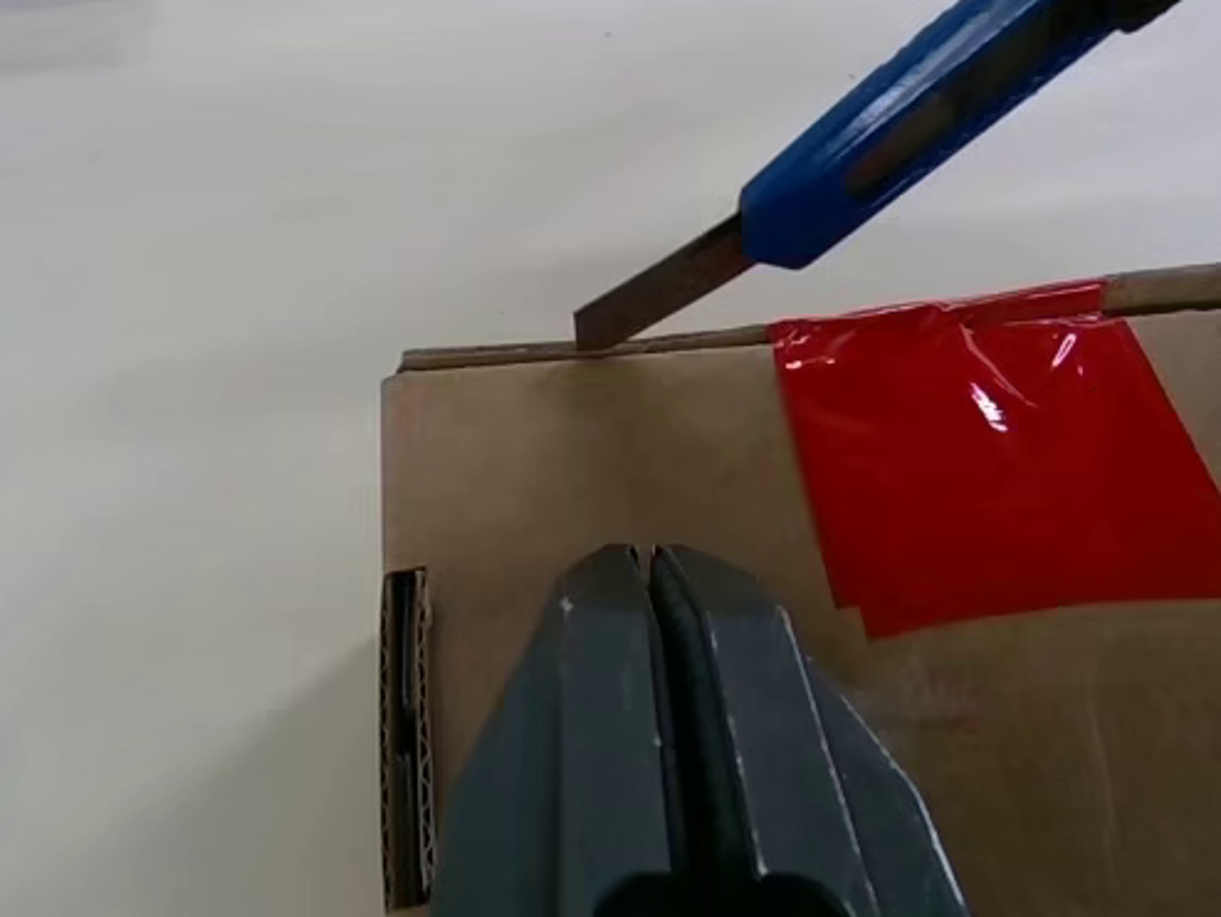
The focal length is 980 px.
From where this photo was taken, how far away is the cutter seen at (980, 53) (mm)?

100

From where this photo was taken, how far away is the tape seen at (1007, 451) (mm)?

116

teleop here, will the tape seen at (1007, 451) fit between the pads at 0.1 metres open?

yes

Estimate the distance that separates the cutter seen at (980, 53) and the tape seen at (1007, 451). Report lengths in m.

0.044

